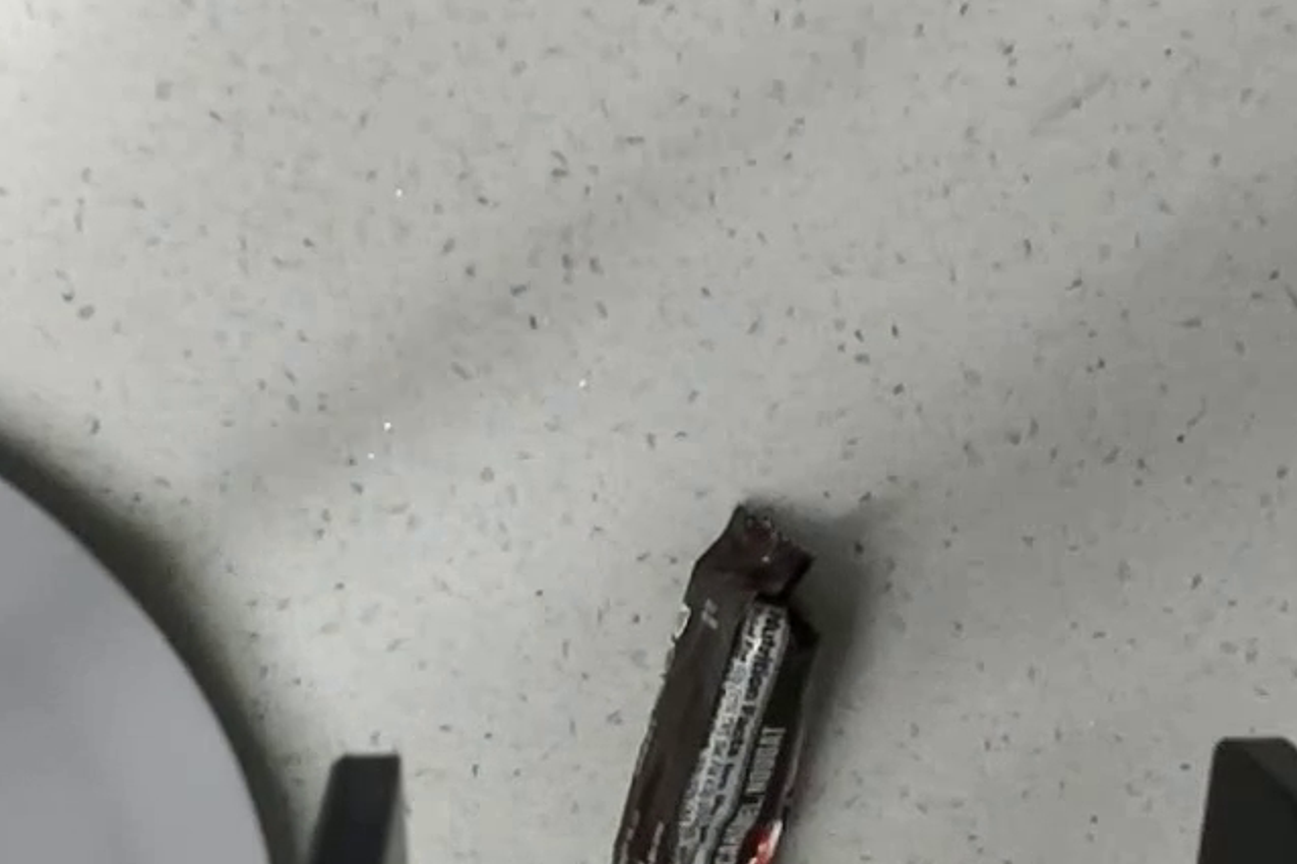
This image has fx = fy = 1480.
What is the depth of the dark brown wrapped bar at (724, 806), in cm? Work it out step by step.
True span ≈ 3.4 cm
Opposite edges: (633, 782), (785, 822)
Apparent span = √((785 − 633)² + (822 − 782)²) = 157 px
Distance from the camera = focal length × true span ÷ apparent span = 1480 × 3.4 ÷ 157 = 32.1 cm
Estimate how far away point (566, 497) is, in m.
0.316
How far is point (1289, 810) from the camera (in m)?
0.141
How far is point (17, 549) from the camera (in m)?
0.306
